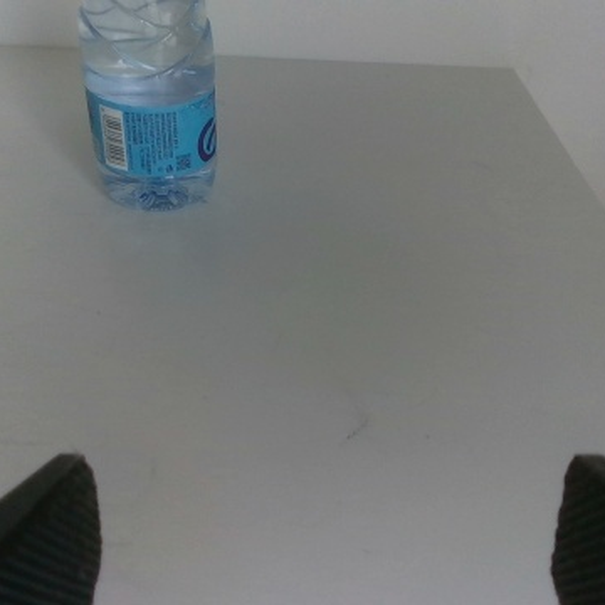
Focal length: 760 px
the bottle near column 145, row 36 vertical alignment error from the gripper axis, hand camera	68 mm up.
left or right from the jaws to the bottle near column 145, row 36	Left.
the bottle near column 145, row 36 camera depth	364 mm.
